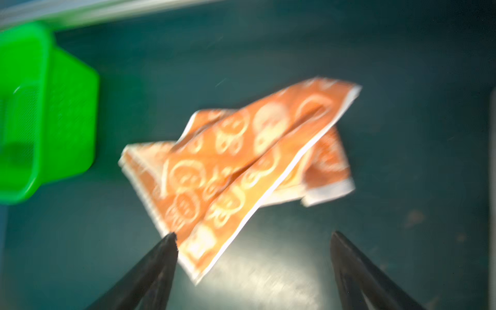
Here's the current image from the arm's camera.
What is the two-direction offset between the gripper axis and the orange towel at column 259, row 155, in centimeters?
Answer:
1.5 cm to the right, 2.8 cm down
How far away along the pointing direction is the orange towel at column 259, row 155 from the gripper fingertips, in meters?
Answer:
approximately 0.134 m
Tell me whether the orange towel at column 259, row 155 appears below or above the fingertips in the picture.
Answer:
above
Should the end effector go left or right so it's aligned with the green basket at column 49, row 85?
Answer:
left
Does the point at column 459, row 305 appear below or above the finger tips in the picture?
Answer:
below
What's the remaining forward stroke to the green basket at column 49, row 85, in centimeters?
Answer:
approximately 21.0 cm
